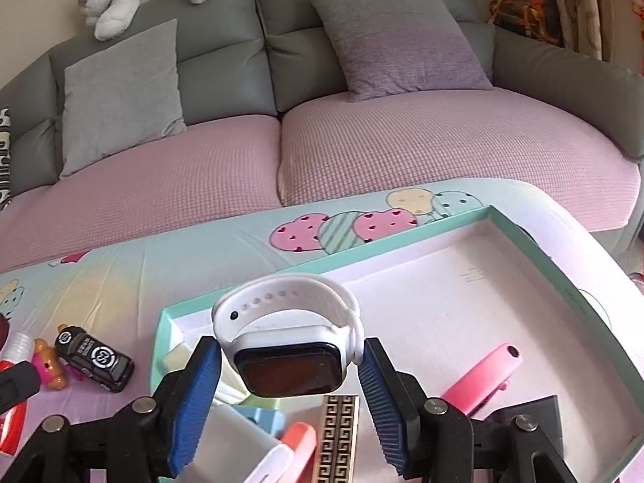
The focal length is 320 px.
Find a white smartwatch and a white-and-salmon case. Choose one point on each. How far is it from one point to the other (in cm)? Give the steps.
White smartwatch: pixel (291, 340), depth ≈ 10.2 cm
White-and-salmon case: pixel (275, 476), depth ≈ 12.9 cm
Gap in the image plane ≈ 7.8 cm
Depth gap = 12.9 - 10.2 = 2.7 cm
Total distance = √(gap in the image plane² + depth gap²) = √(7.8² + 2.7²) = 8.3 cm
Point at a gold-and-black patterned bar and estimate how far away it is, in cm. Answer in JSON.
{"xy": [333, 461], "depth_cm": 14.2}
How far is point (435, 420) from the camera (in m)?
0.068
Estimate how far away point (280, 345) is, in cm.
10.2
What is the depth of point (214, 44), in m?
0.797
